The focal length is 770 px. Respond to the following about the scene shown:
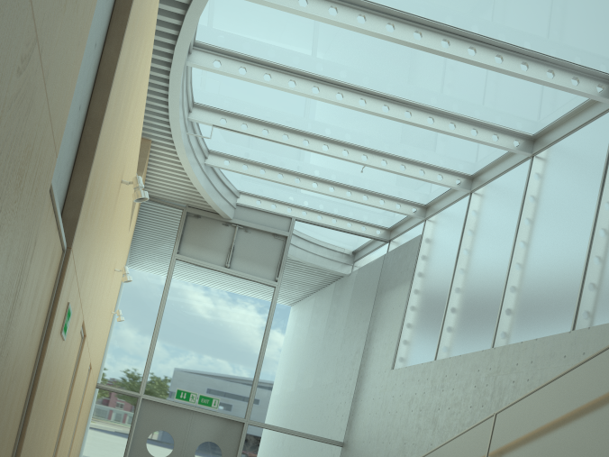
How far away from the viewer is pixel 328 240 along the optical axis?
15.0 m

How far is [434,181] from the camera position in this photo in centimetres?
1196

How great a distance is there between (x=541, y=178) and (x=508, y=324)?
1865 mm

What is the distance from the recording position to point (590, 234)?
8.47 m

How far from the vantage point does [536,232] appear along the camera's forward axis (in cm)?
968

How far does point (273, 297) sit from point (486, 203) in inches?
182

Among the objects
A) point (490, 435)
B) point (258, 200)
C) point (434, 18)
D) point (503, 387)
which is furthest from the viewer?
point (258, 200)

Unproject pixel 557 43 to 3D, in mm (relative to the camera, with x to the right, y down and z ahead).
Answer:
(2510, -1758, 8429)

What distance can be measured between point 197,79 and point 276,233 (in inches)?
185

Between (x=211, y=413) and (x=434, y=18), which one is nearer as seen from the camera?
(x=434, y=18)

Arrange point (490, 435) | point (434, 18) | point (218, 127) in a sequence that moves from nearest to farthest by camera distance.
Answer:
point (490, 435) < point (434, 18) < point (218, 127)

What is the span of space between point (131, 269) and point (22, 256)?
40.1ft

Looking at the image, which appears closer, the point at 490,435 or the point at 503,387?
the point at 490,435

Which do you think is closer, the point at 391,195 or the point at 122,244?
the point at 122,244

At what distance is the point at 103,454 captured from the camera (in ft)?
42.4

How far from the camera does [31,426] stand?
10.1 feet

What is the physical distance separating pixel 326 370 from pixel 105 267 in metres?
8.48

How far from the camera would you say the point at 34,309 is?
2.64 meters

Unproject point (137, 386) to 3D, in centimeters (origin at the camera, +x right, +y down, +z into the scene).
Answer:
(-299, 276, 1338)

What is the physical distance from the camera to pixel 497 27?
27.3 feet

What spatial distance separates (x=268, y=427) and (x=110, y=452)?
9.56 ft

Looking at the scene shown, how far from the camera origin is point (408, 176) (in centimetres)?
1192

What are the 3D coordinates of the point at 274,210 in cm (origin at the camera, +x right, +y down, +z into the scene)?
(-57, -30, 1485)
